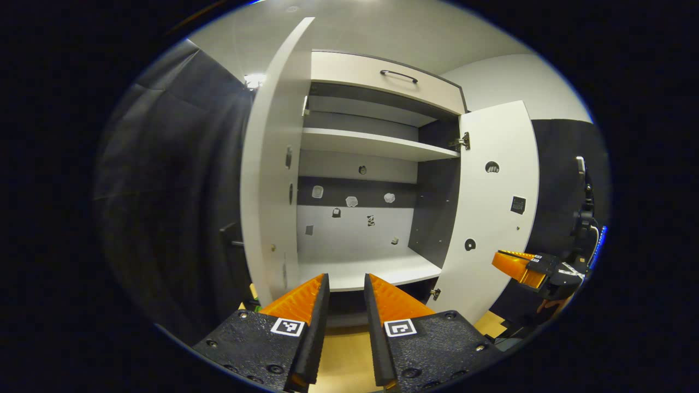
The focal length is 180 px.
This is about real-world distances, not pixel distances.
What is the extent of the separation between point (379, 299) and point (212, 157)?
34.79 inches

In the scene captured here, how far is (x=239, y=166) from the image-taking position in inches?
31.80

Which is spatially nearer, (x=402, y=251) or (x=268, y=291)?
(x=268, y=291)

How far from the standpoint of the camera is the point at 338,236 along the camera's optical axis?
26.69 inches

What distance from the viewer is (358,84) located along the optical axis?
353 mm

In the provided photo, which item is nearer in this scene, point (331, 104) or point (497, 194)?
point (497, 194)

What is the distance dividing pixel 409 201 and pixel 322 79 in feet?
2.072

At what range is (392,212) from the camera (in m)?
0.727

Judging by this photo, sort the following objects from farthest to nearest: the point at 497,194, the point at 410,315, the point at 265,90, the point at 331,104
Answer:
the point at 331,104, the point at 497,194, the point at 265,90, the point at 410,315

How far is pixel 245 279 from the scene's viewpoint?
2.724ft

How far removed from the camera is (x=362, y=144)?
46.9cm

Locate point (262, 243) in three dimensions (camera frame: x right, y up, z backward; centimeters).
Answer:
(-6.8, -3.9, -12.0)

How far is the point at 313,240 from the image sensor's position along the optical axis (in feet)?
2.148

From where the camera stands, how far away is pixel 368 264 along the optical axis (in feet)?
1.934

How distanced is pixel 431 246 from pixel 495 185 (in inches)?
14.27

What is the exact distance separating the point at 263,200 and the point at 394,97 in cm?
46.8

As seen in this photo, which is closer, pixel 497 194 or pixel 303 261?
pixel 497 194

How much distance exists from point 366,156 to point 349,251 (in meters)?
0.444

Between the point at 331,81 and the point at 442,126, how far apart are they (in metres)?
0.443

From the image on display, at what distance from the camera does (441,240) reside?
1.786 feet

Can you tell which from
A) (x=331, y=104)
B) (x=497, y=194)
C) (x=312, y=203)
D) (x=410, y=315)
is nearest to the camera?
(x=410, y=315)

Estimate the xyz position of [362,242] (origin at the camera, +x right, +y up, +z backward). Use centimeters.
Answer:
(5.1, -20.3, -70.5)

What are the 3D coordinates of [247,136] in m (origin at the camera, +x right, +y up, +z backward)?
(-0.073, 0.051, -0.102)
